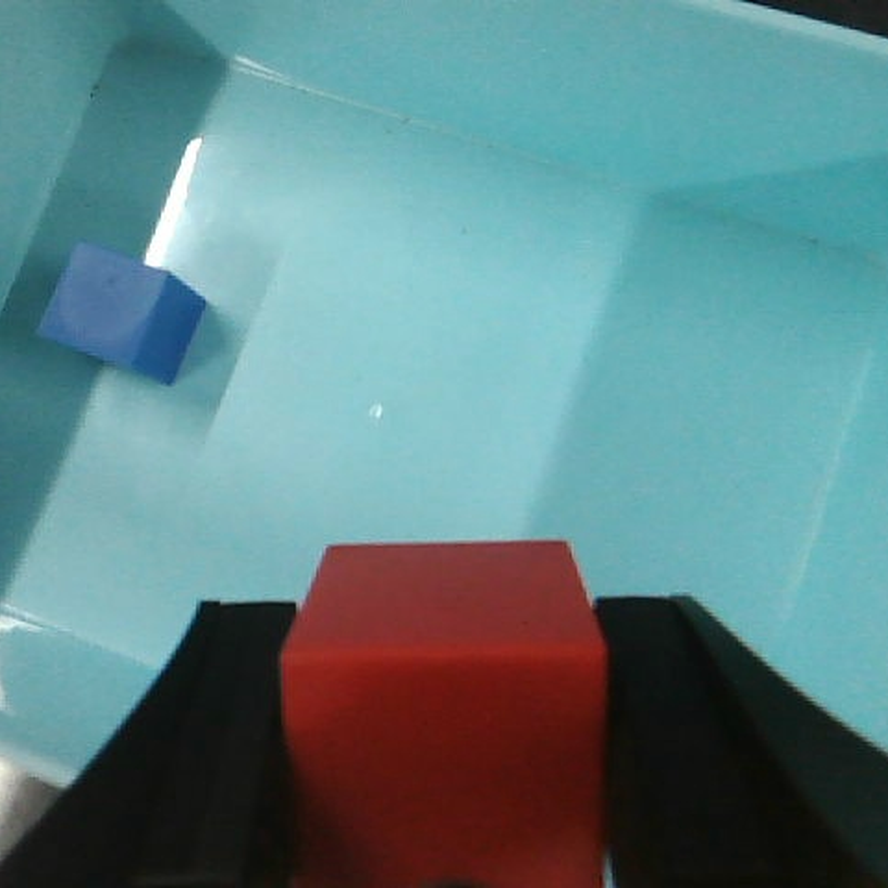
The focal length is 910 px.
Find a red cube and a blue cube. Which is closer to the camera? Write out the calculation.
Red cube: pixel (443, 711), depth ≈ 9.2 cm
Blue cube: pixel (121, 311), depth ≈ 30.6 cm
Compare the depths: 9.2 < 30.6
Closer: red cube
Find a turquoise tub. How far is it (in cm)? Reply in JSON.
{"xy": [739, 111], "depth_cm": 26.6}
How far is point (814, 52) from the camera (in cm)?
23.3
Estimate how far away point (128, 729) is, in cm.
8.8
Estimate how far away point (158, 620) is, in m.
0.322
